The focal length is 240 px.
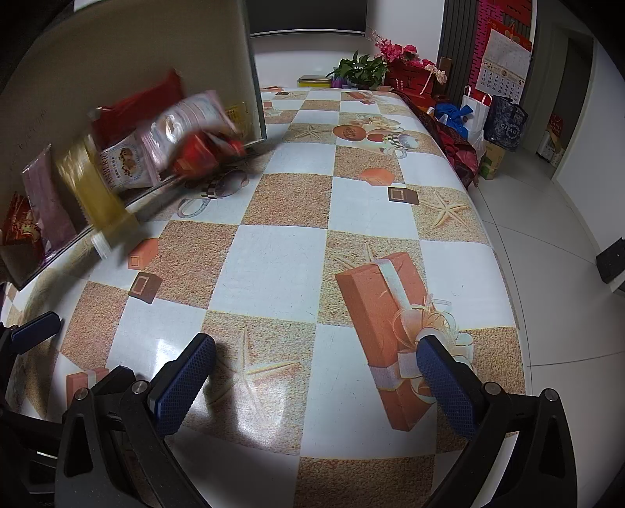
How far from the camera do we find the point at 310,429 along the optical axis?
3.47 inches

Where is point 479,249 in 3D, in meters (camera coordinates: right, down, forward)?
(0.119, -0.012, 0.145)

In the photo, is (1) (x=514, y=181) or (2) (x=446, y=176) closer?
(2) (x=446, y=176)

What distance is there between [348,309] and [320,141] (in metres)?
0.194

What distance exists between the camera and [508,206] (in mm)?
1063

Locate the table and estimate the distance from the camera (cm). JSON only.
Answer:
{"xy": [273, 250], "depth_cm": 14.7}

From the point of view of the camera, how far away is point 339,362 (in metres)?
0.107

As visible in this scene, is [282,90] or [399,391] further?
[282,90]

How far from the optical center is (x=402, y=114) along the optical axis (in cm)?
30.5

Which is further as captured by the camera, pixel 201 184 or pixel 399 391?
pixel 201 184

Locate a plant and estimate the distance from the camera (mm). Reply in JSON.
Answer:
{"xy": [371, 66], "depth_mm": 898}

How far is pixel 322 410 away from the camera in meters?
0.093

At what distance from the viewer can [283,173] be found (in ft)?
0.648

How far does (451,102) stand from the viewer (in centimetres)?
103.0

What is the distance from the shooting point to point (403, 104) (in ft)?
1.162

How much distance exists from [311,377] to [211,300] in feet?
0.226

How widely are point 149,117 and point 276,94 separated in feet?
1.096

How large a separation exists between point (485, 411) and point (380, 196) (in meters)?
0.162

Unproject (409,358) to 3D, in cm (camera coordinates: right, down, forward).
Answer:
(4.7, 4.5, 10.7)
